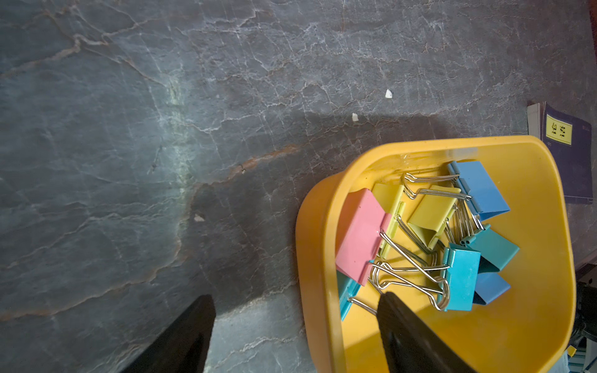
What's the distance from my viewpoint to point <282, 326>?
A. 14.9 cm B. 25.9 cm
A. 14.9 cm
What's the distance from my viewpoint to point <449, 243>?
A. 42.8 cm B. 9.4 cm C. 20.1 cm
C. 20.1 cm
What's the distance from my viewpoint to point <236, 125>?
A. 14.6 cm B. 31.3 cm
A. 14.6 cm
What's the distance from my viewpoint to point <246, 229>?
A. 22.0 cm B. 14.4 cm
B. 14.4 cm
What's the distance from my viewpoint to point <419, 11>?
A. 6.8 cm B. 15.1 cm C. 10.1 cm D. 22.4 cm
D. 22.4 cm
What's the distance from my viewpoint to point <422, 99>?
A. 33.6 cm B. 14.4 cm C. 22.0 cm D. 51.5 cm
C. 22.0 cm
